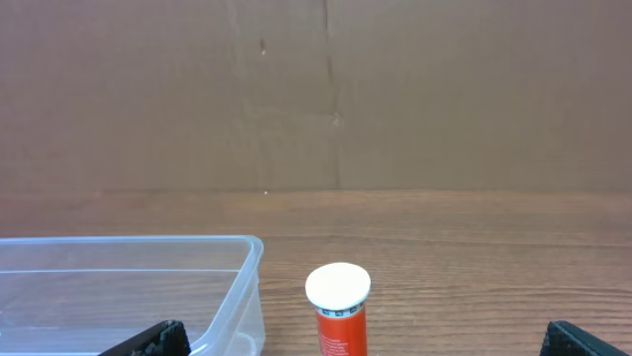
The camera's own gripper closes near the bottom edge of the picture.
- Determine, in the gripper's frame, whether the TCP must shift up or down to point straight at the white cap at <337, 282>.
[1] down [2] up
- [1]
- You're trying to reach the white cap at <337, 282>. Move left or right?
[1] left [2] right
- [1]
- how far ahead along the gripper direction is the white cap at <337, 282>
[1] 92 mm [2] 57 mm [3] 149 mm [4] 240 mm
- [1]
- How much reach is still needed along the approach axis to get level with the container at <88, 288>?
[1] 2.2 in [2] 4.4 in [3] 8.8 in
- [3]
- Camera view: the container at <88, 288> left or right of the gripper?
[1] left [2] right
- [1]
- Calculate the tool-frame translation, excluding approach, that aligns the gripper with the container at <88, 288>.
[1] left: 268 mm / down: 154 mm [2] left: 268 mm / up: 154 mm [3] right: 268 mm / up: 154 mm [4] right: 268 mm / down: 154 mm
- [1]
